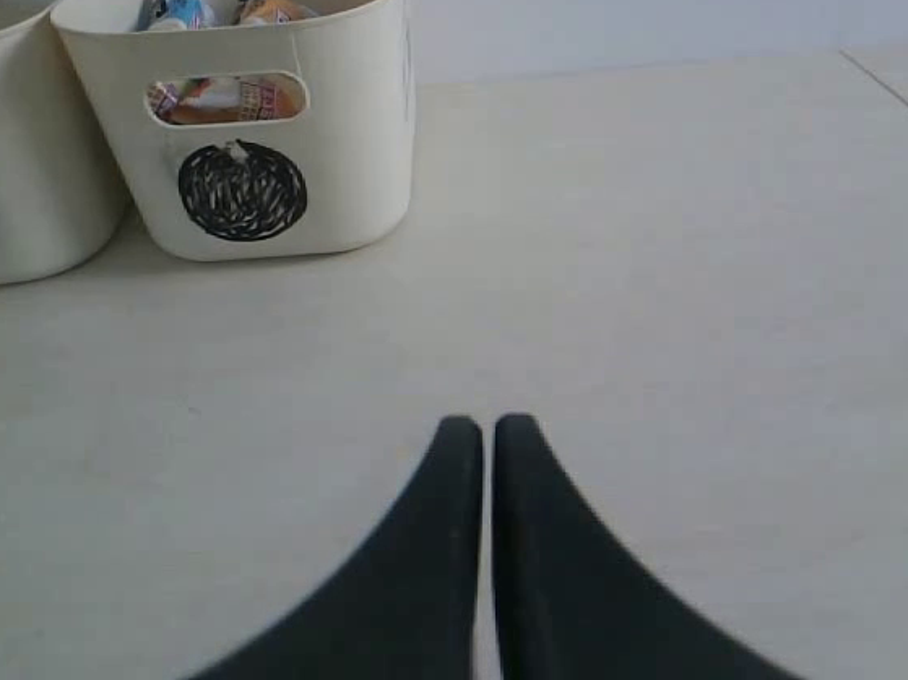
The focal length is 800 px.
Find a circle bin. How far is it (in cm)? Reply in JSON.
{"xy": [314, 180], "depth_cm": 43.6}
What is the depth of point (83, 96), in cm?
44.7
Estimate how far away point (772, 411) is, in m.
0.355
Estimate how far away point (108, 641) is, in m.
0.284
